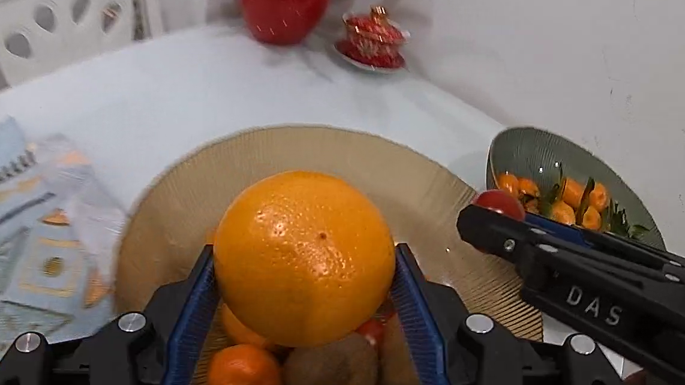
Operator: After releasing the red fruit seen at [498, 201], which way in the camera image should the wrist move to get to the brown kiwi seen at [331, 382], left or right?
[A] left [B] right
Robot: A
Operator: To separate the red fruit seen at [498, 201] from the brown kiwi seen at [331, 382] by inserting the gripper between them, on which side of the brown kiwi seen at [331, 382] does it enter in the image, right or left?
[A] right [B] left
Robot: A
